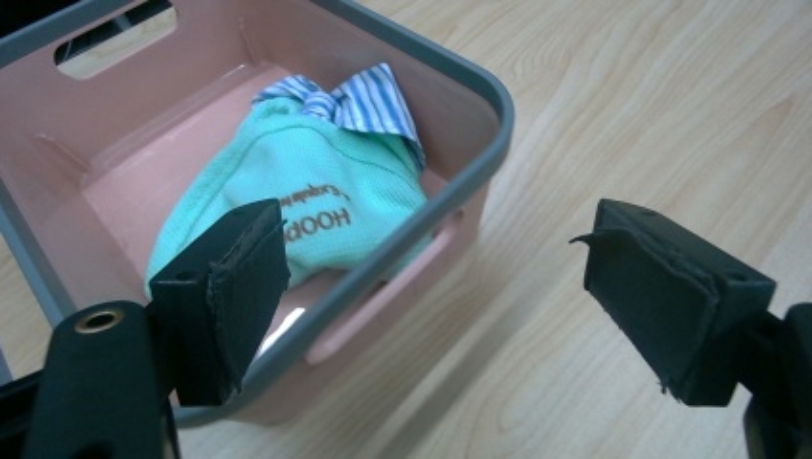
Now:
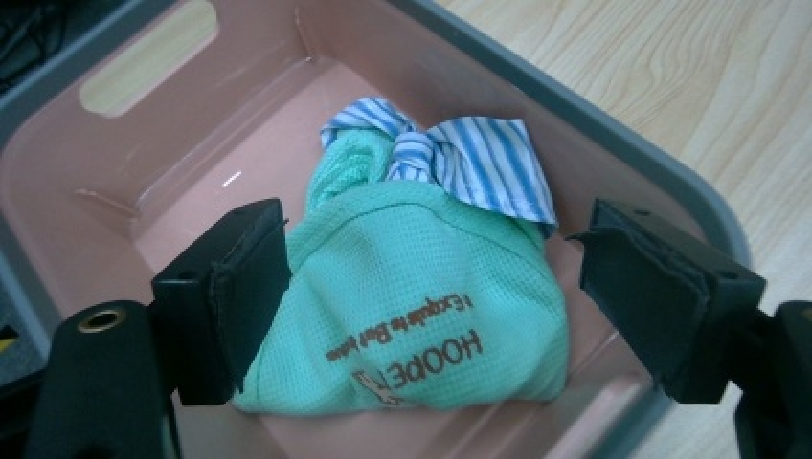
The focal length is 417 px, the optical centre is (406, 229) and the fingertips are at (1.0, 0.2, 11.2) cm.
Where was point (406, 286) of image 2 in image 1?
[293, 177]
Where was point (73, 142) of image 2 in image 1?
[42, 94]
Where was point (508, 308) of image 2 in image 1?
[383, 211]
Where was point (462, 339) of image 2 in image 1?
[334, 213]
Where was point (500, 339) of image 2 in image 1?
[370, 222]
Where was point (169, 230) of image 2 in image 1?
[114, 181]
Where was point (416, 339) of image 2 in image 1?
[296, 212]
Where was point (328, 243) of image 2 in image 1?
[242, 163]
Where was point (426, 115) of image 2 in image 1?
[331, 85]
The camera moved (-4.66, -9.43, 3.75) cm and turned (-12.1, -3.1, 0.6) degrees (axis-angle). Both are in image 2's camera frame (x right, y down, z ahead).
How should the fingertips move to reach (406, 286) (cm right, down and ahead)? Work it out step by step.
Same point in image 1: (293, 177)
Lens distortion: small
With the camera's turn undone = (293, 177) rotated by (12.1, 3.1, -0.6) degrees = (311, 86)
Parallax in y = 86 - 286 = -200 px
Pixels from centre = 86 - 229 = -143 px
Depth = (focal length * move down - pixels from centre * move ahead) / parallax = (417 * (-9.43) - (-143) * 3.75) / (-200) = (-3932.31 - (-536.25)) / (-200) = -3396.06 / (-200) = 17.0 cm
Right of the camera = (x - centre x) * depth / focal length = (406 - 406) * 17.0 / 417 = 0.0 cm
Down from the camera = (y - centre y) * depth / focal length = (286 - 229) * 17.0 / 417 = 2.3 cm
From the fingertips = (right, down, depth) - fingertips = (0.0, 2.3, 17.0) - (1.0, 0.2, 11.2) = (-1.0, 2.1, 5.8) cm
Between the fingers? no
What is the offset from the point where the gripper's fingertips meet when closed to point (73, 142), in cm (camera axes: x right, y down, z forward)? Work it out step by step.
Same point in image 1: (42, 94)
Lens distortion: small
With the camera's turn undone = (42, 94) rotated by (12.1, 3.1, -0.6) degrees = (47, 1)
Parallax in y = 1 - 142 = -141 px
Pixels from centre = 1 - 229 = -228 px
Depth = (focal length * move down - pixels from centre * move ahead) / parallax = (417 * (-9.43) - (-228) * 3.75) / (-141) = (-3932.31 - (-855)) / (-141) = -3077.31 / (-141) = 21.8 cm
Right of the camera ~ -17.6 cm
Down from the camera ~ -4.6 cm
From the fingertips = (right, down, depth) - fingertips = (-17.6, -4.6, 21.8) - (1.0, 0.2, 11.2) = (-18.6, -4.8, 10.6) cm
Between the fingers? no
